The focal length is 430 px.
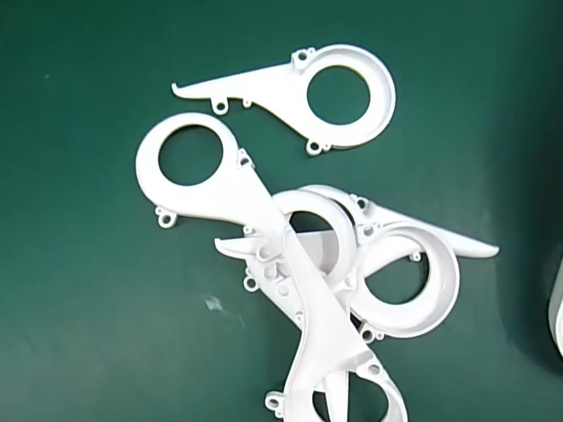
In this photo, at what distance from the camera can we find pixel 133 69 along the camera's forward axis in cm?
45.8

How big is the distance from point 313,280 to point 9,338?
1.689ft

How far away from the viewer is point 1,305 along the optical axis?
0.507m

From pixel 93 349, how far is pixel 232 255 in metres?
0.521

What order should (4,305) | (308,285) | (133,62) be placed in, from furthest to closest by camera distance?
(4,305)
(133,62)
(308,285)

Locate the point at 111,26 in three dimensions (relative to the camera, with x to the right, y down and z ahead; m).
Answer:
(-0.170, -0.184, 0.421)

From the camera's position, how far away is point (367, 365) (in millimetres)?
156

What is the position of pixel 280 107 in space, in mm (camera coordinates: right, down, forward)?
(-1, -46, 193)

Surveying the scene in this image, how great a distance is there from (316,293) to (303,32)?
408 millimetres

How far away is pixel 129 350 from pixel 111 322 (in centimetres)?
5.1

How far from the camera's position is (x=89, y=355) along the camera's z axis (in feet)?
1.934

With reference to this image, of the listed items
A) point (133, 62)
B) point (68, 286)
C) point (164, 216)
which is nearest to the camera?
point (164, 216)

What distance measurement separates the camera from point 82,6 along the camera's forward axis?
397 millimetres

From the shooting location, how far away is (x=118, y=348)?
0.612 meters

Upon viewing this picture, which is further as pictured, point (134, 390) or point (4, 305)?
point (134, 390)

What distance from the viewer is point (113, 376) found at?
1.982 ft

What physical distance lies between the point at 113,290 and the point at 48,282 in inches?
3.40

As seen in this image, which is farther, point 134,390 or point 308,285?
point 134,390

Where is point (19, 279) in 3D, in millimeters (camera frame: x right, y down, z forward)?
(-331, 86, 527)

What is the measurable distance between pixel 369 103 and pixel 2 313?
1.707 ft

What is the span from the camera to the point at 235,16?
475 millimetres

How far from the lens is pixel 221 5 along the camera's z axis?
46.5 cm
